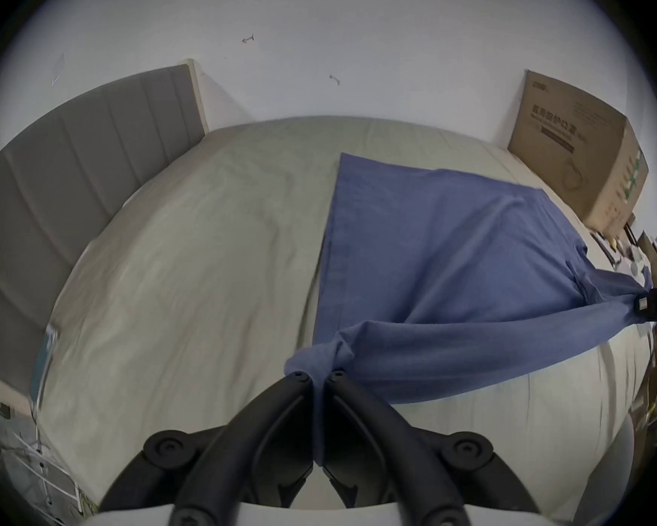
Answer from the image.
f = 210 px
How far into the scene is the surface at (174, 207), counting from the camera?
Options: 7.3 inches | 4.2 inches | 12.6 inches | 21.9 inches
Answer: 12.6 inches
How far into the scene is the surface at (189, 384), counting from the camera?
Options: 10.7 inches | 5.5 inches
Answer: 5.5 inches
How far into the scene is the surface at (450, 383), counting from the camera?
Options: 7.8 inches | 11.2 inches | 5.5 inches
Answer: 5.5 inches
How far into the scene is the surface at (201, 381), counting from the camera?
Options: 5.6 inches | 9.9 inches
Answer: 5.6 inches
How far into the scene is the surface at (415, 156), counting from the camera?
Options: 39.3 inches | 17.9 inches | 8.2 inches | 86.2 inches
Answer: 17.9 inches
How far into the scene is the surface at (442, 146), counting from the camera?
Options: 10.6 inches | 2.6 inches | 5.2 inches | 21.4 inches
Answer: 21.4 inches
